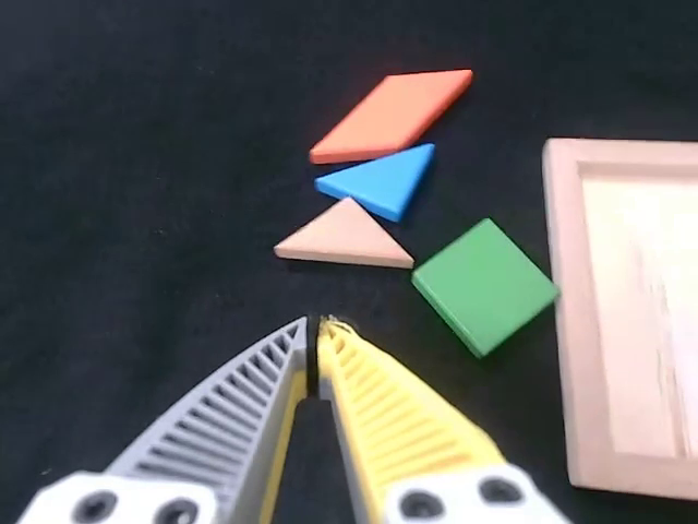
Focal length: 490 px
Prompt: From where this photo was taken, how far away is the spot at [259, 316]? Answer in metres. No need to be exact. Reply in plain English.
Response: The picture puts the spot at [259, 316] at a depth of 0.17 metres.

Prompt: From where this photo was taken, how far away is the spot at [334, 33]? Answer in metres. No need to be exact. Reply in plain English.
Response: The picture puts the spot at [334, 33] at a depth of 0.22 metres.

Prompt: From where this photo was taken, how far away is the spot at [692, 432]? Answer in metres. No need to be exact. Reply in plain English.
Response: The picture puts the spot at [692, 432] at a depth of 0.15 metres.

